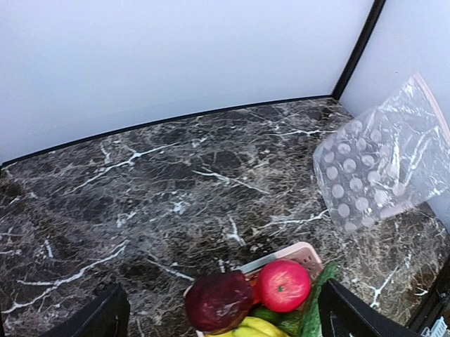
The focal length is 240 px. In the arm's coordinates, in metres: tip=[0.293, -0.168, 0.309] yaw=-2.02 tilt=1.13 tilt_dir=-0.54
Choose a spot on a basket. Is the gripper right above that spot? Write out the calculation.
Basket: pixel (302, 253)
Where the gripper would land: (194, 323)
Offset right in the image ≈ 0.172 m
Offset up in the image ≈ 0.109 m
Image right, in the arm's axes = (cos(yaw), sin(yaw)) = (cos(-2.02), sin(-2.02)) = (-0.434, -0.901)
Image up, in the arm's axes = (-sin(yaw), cos(yaw)) = (0.901, -0.434)
Move = offset right × image right + offset up × image up = 0.172 × (-0.434, -0.901) + 0.109 × (0.901, -0.434) = (0.024, -0.202) m
New position = tip + move = (0.293, -0.168) + (0.024, -0.202) = (0.317, -0.370) m
Length of the move = √(0.024² + (-0.202)²) = 0.203 m
Lined up (within 0.02 m)? 0.203 ≥ 0.02, so no
